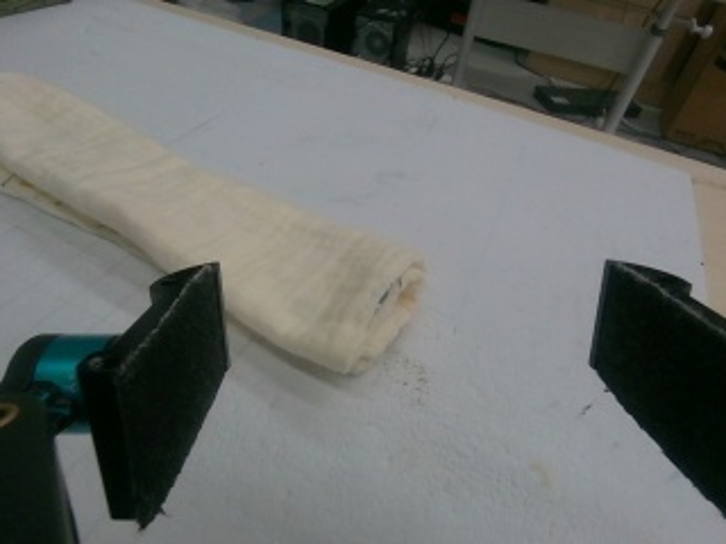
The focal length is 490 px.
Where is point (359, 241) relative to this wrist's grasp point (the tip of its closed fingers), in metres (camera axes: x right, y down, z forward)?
(-0.009, -0.023, 0.119)

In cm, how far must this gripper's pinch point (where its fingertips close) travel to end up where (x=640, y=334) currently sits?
4.9

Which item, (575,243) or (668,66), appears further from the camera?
(668,66)

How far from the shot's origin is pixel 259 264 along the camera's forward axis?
8.61 inches

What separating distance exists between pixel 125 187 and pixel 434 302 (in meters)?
0.159

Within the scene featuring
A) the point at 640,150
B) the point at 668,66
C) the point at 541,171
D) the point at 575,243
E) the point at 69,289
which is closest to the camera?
the point at 69,289

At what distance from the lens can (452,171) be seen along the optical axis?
1.101ft

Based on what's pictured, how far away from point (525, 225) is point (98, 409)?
27.4 cm

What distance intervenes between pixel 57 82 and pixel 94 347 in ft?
1.198

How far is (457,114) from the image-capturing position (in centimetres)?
40.2

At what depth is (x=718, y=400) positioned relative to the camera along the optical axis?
0.233 ft

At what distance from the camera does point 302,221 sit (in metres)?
0.244

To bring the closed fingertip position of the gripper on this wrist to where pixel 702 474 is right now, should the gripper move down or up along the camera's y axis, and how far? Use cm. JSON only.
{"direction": "down", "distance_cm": 2.3}

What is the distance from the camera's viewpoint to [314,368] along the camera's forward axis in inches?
8.01

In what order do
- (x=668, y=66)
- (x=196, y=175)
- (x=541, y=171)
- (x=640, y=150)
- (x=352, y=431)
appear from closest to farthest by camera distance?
(x=352, y=431), (x=196, y=175), (x=541, y=171), (x=640, y=150), (x=668, y=66)

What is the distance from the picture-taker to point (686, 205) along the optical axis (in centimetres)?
34.6

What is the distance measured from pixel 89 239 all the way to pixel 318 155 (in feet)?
0.491

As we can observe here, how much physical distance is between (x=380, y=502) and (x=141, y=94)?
0.330 metres

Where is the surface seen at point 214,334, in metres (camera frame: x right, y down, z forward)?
(-0.032, 0.013, 0.104)

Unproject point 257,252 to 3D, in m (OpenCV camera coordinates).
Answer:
(-0.048, -0.009, 0.224)

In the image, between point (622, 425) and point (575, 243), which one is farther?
point (575, 243)

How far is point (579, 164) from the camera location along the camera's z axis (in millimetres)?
369

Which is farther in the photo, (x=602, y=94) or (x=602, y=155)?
(x=602, y=94)

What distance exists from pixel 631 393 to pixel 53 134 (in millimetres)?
307

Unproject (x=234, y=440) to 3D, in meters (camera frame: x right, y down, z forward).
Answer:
(-0.046, 0.061, 0.177)

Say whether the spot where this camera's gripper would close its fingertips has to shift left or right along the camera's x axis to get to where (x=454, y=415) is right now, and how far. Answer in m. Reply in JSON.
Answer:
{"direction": "right", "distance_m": 0.029}

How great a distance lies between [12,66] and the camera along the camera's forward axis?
1.201 feet
